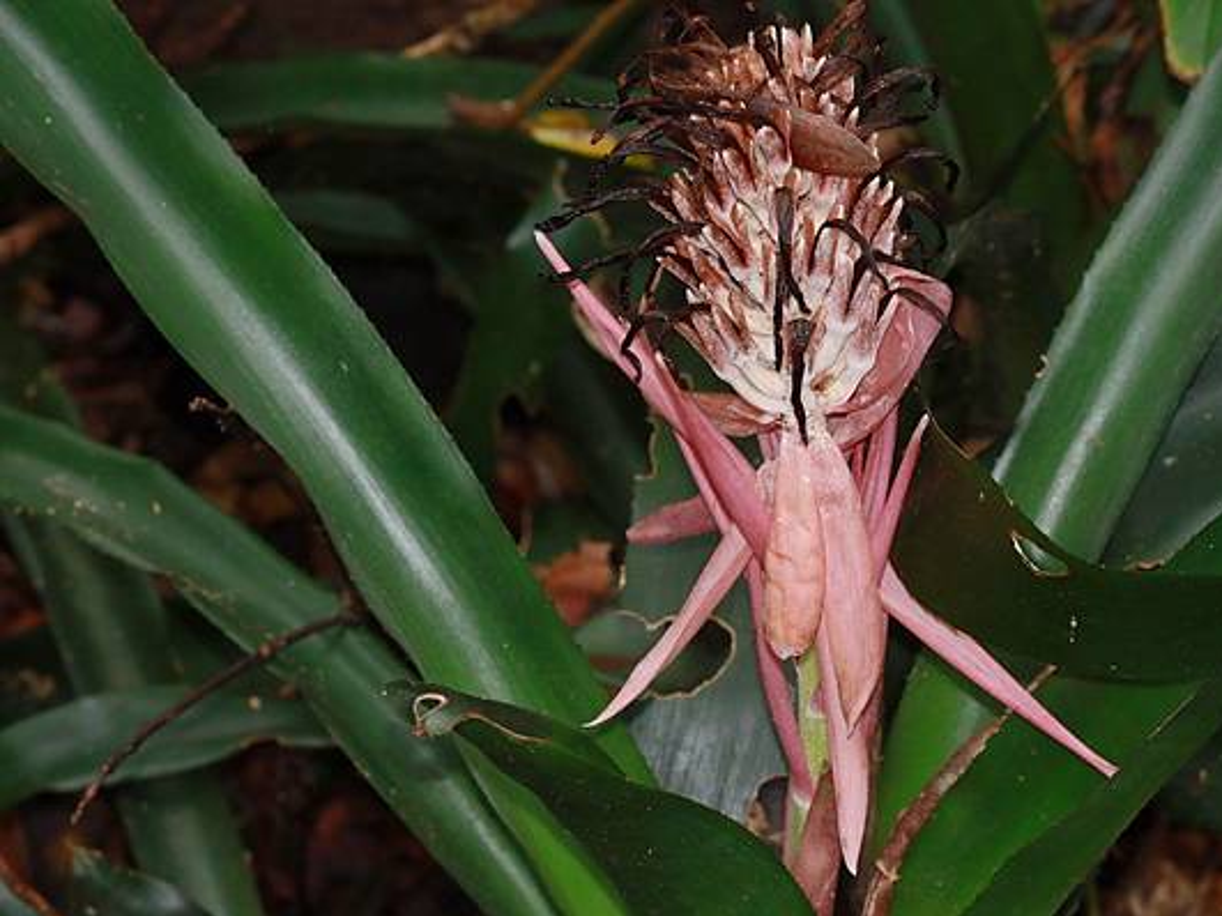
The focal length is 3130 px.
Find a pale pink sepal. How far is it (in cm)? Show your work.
Location: (848, 583)
Endpoints: (829, 440), (857, 723)
Apparent size = sqrt((857 - 829)^2 + (723 - 440)^2) = 284 px
True size ≈ 7.6 cm
Distance = focal length * true size / apparent size = 3130 * 7.6 / 284 = 83.8 cm
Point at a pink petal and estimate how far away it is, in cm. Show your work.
Location: (677, 413)
Endpoints: (537, 233), (765, 548)
Apparent size = sqrt((765 - 537)^2 + (548 - 233)^2) = 389 px
True size ≈ 10.4 cm
Distance = focal length * true size / apparent size = 3130 * 10.4 / 389 = 83.7 cm
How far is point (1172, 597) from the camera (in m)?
0.84
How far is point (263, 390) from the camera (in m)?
0.94
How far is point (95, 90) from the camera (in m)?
0.96
